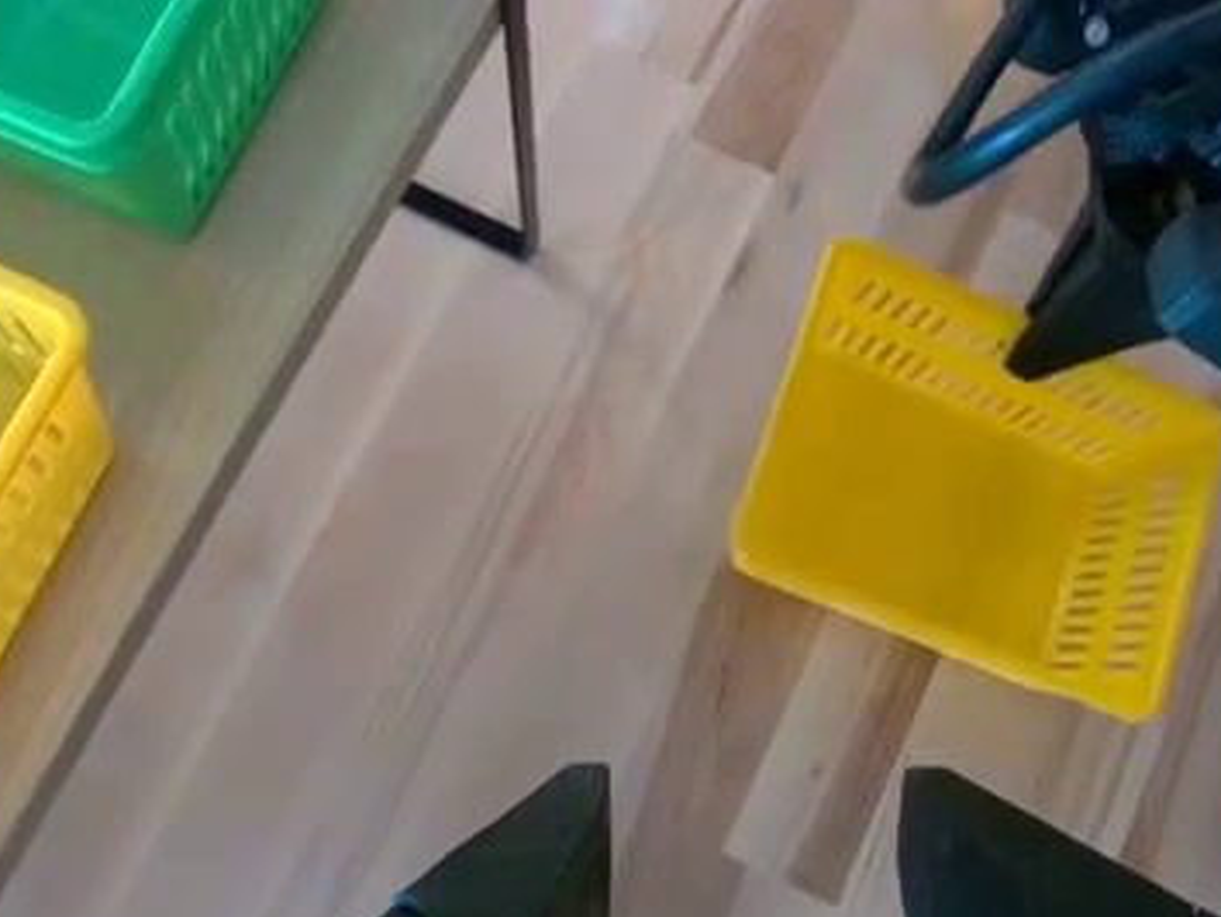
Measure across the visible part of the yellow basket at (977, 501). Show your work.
Actual span ~ 15.5 cm
Edges: (780, 398), (1196, 564)
Apparent span = sqrt((1196 - 780)**2 + (564 - 398)**2) = 448 px
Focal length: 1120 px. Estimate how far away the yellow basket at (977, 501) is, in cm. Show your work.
Distance = focal length * actual span / apparent span = 1120 * 15.5 / 448 = 38.8 cm
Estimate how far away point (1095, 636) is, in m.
0.383
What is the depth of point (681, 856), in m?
0.391
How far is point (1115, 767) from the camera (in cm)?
41.1
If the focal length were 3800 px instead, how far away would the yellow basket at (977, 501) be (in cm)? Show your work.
Distance = focal length * actual span / apparent span = 3800 * 15.5 / 448 = 131.5 cm
